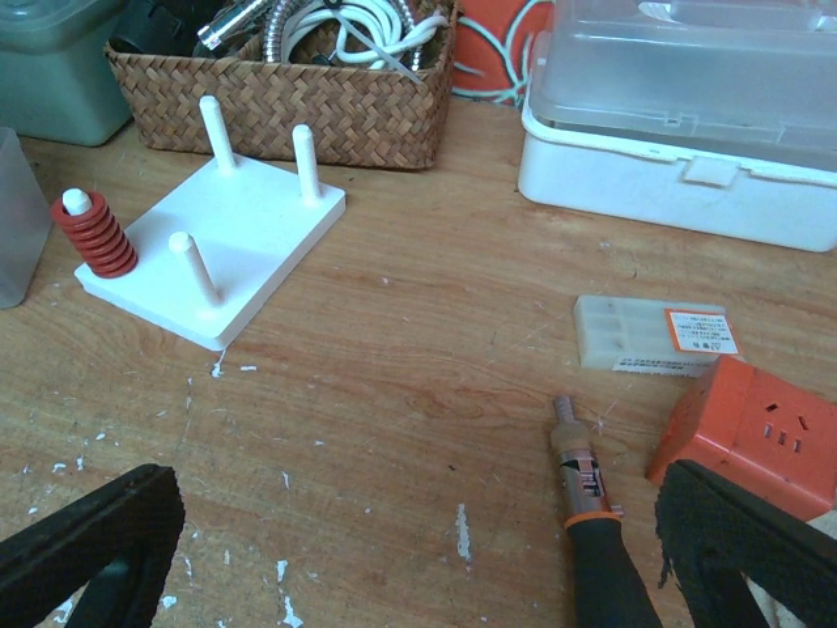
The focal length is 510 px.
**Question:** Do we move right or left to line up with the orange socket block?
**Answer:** The answer is right.

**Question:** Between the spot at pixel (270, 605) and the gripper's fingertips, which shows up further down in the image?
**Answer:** In the image, the spot at pixel (270, 605) appears further down.

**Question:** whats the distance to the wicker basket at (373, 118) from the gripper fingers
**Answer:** About 346 millimeters.

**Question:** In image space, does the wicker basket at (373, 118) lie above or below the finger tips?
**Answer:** In the camera image, the wicker basket at (373, 118) is above the finger tips.

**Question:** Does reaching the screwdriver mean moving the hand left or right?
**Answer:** Right!

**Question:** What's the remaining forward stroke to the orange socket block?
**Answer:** 116 millimeters.

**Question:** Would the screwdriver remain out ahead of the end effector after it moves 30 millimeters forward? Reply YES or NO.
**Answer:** YES.

